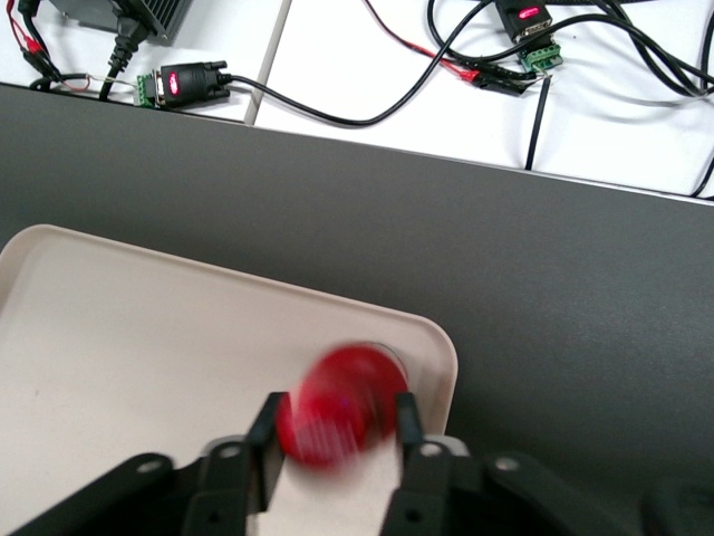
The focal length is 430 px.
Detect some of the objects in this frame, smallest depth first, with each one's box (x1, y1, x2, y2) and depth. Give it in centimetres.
beige tray: [0, 226, 456, 536], 33.6 cm
black cable: [226, 0, 492, 127], 36.4 cm
black serial connector: [137, 61, 230, 108], 37.1 cm
black cable: [98, 67, 119, 102], 39.2 cm
black cable: [29, 73, 88, 92], 40.3 cm

